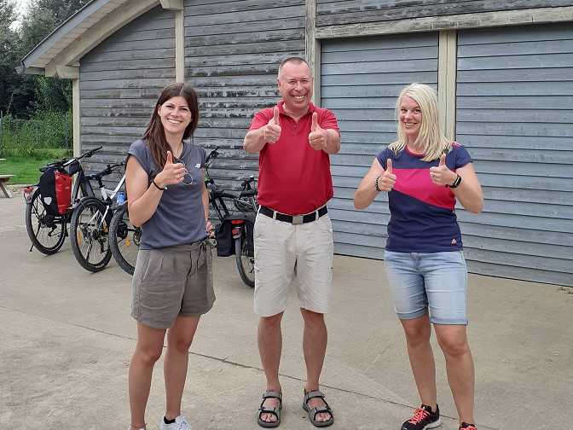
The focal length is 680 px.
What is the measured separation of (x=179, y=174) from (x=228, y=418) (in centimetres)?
144

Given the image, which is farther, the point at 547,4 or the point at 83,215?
the point at 83,215

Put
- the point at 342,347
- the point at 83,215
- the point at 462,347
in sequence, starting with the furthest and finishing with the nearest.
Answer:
the point at 83,215
the point at 342,347
the point at 462,347

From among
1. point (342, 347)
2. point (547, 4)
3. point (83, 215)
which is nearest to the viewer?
point (342, 347)

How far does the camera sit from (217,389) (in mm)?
4047

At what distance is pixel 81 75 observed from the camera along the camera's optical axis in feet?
32.2

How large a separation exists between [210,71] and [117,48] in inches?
67.4

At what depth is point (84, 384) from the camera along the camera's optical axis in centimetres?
411

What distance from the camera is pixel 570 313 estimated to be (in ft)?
18.0

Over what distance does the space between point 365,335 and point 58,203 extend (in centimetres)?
420

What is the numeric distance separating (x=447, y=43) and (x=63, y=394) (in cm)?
487

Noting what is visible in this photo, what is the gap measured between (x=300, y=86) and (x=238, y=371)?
1.91 metres

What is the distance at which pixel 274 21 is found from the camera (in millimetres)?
7844

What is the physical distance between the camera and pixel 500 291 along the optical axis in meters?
6.18

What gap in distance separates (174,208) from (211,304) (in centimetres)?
53

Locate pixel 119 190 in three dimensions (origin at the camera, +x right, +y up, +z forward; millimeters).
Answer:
(-1971, 287, 8047)

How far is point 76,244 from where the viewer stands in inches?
274

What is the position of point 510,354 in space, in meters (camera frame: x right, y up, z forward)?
(1.50, -0.94, 4.57)

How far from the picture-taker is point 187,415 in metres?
3.69

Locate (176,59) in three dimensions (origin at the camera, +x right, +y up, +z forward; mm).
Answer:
(-1421, 2003, 8758)

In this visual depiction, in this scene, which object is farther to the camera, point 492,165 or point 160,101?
point 492,165

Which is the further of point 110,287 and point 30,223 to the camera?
point 30,223

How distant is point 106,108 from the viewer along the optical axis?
9.60 metres
